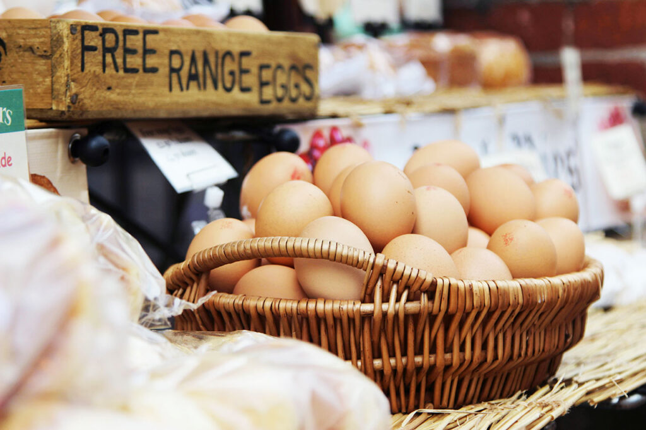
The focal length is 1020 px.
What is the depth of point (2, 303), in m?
0.500
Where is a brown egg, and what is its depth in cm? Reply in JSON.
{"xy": [378, 202], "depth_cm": 73.4}
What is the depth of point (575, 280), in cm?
74.5
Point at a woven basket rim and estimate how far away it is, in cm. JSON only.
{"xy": [367, 262], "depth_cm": 67.4}
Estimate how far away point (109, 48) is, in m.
0.777
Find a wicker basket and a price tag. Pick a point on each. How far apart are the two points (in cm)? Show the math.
Wicker basket: pixel (406, 321), depth ≈ 69.6 cm
Price tag: pixel (182, 155), depth ≈ 87.1 cm
Offset across the image ≈ 21.6 cm
Depth offset = 87.1 - 69.6 = 17.5 cm
Distance = √(offset across the image² + depth offset²) = √(21.6² + 17.5²) = 27.8 cm
